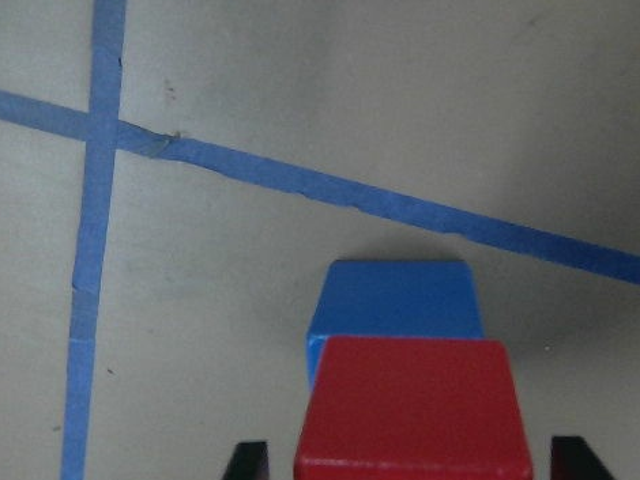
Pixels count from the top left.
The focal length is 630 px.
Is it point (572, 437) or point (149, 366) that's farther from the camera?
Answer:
point (149, 366)
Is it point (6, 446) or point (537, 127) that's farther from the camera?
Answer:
point (6, 446)
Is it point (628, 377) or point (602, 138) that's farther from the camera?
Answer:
point (628, 377)
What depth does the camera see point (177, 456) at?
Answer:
26.4 centimeters
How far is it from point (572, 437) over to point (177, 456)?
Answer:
17.4 centimeters
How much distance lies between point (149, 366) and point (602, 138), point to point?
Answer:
18.2 centimeters
